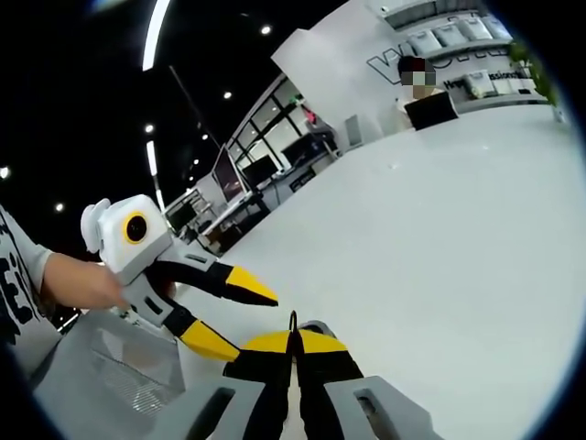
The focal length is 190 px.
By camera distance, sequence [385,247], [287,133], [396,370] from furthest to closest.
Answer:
[287,133], [385,247], [396,370]

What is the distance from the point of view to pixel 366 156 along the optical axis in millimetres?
702

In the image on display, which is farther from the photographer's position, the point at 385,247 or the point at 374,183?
the point at 374,183

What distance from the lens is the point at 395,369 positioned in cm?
9.1

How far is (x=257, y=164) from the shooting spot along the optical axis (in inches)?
101.53

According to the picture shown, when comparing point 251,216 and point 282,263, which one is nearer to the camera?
point 282,263

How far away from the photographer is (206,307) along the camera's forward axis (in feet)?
1.128

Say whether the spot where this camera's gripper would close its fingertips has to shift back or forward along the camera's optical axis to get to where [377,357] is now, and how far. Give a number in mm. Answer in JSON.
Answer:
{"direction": "back", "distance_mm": 18}

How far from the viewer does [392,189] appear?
321mm

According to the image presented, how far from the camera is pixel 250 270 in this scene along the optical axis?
14.88 inches

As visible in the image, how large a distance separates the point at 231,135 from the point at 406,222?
4.365 metres

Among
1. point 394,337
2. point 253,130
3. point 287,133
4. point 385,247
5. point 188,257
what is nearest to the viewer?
point 394,337

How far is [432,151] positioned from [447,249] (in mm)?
361

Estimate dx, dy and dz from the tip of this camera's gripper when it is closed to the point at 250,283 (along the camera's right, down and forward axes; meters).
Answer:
(-0.042, -0.019, 0.033)

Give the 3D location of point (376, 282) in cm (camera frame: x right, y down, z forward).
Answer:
(7.9, 4.8, 17.1)

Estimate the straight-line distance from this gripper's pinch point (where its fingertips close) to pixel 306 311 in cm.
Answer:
7.2

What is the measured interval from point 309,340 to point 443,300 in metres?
0.108

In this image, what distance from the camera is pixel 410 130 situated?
27.93 inches

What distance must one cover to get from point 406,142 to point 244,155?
14.535 ft

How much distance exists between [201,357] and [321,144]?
100.46 inches

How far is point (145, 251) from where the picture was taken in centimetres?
13.8

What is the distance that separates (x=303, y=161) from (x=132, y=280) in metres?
2.353

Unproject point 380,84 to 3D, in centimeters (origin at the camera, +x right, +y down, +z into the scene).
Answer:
(98.3, -170.3, 157.1)

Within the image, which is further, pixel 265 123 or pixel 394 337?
pixel 265 123

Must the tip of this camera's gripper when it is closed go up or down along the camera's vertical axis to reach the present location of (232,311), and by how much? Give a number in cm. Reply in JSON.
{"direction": "down", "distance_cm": 6.2}

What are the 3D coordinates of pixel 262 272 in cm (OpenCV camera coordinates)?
(-5.8, 7.1, 33.9)

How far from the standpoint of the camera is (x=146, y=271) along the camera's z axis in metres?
0.147
